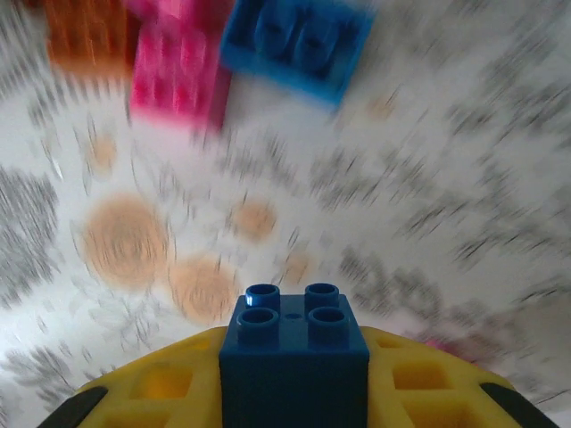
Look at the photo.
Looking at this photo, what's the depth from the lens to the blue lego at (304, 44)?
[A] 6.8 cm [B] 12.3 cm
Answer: B
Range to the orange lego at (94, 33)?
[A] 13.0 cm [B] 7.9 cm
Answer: A
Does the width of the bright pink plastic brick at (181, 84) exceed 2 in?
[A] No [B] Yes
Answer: A
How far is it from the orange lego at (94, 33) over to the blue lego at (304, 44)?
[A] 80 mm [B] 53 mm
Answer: A
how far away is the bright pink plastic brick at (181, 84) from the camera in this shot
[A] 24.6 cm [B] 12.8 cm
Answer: B
